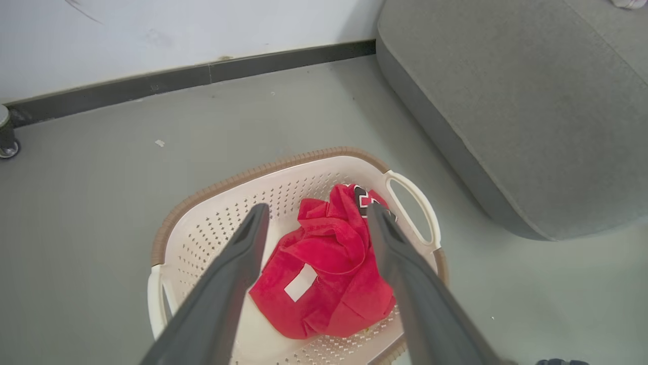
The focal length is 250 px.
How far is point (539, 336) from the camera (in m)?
0.43
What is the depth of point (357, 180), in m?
0.35
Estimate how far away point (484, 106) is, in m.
0.39
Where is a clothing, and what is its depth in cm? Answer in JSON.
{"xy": [347, 300], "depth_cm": 28.6}
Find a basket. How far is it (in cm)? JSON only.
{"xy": [289, 180], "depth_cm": 31.6}
